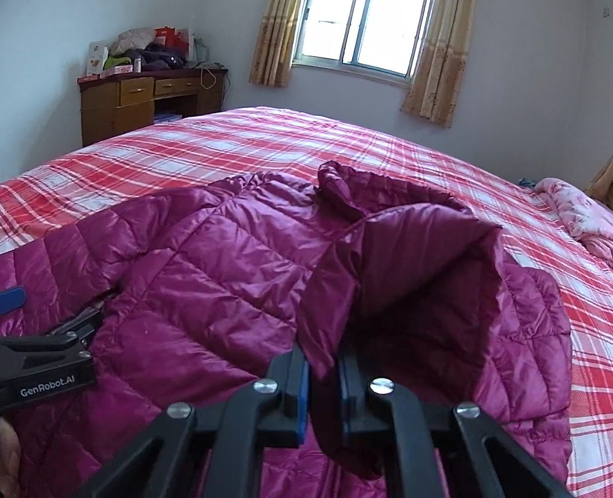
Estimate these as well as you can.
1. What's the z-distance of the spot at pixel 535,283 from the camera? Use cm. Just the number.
24.9
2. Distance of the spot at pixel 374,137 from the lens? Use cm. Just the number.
103.8
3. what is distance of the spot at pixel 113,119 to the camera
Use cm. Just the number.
133.6
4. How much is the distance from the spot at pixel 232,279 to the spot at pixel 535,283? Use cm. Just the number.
32.9
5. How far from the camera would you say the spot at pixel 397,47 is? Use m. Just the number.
1.695
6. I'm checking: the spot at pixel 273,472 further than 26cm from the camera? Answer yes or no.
No
